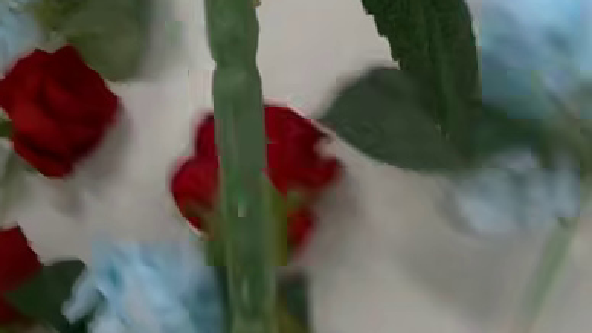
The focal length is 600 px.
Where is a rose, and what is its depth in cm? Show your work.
Position in the image: (57, 112)
Endpoints: (14, 65), (90, 150)
Span in pixels = √((90 − 14)² + (150 − 65)²) = 114 px
Actual span ≈ 7.9 cm
Depth = focal length × actual span / span in pixels = 600 × 7.9 / 114 = 41.6 cm
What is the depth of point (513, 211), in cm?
30.9
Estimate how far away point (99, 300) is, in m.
0.316
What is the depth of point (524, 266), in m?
0.300
